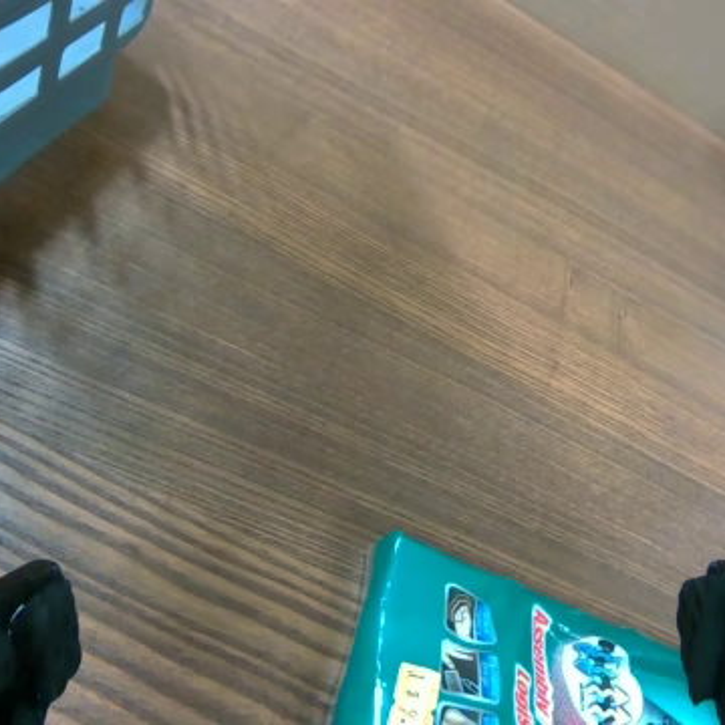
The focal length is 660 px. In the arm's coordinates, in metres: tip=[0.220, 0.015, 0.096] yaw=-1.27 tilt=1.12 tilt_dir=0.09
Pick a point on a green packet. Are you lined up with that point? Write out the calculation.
Green packet: at (478, 653)
Going straight down, the gripper lands at: (220, 701)
Offset right in the image ≈ 0.071 m
Offset up in the image ≈ 0.015 m
Image right, in the arm's axes = (cos(yaw), sin(yaw)) = (cos(-1.27), sin(-1.27)) = (0.296, -0.955)
Image up, in the arm's axes = (-sin(yaw), cos(yaw)) = (0.955, 0.296)
Move = offset right × image right + offset up × image up = 0.071 × (0.296, -0.955) + 0.015 × (0.955, 0.296) = (0.035, -0.063) m
Goal = tip + move = (0.220, 0.015) + (0.035, -0.063) = (0.255, -0.048) m
Length of the move = √(0.035² + (-0.063)²) = 0.072 m
Lined up (within 0.02 m)? 0.072 ≥ 0.02, so no
